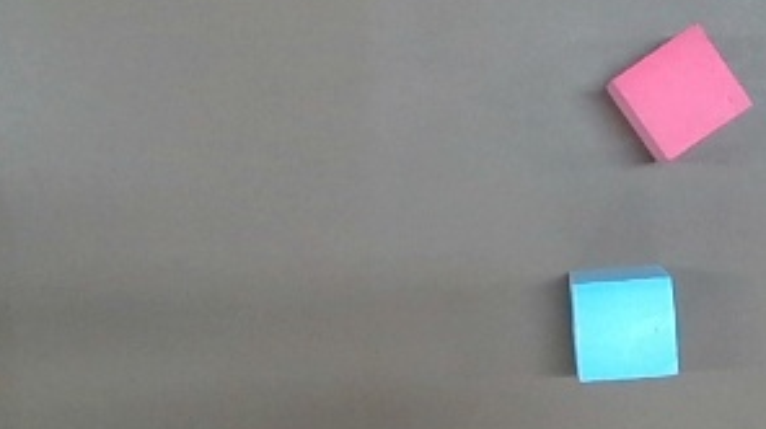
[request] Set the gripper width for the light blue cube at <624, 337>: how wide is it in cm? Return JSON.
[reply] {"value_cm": 6.0}
